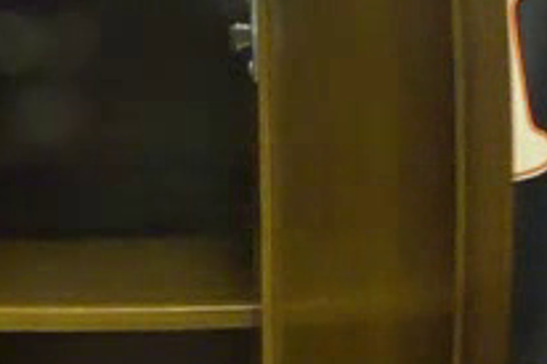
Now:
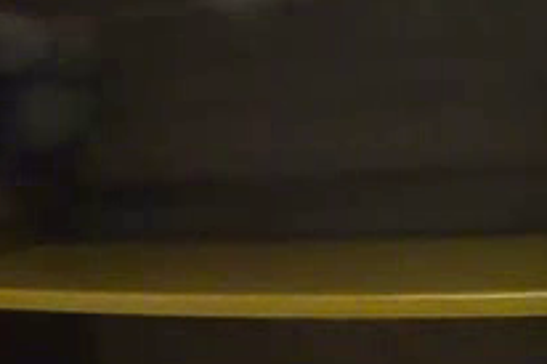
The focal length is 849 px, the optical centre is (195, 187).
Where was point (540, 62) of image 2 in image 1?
[160, 65]
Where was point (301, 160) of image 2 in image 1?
out of view
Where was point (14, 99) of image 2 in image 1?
out of view
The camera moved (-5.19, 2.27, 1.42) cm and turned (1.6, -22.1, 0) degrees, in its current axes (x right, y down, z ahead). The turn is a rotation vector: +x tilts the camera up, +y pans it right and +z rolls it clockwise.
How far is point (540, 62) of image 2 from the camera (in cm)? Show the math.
Same point in image 1: (160, 65)
Lens distortion: too large to triangulate
Depth ≈ 74.0 cm
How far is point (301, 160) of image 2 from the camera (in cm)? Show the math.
Same point in image 1: out of view, so can't triangulate
Depth ≈ 84.5 cm
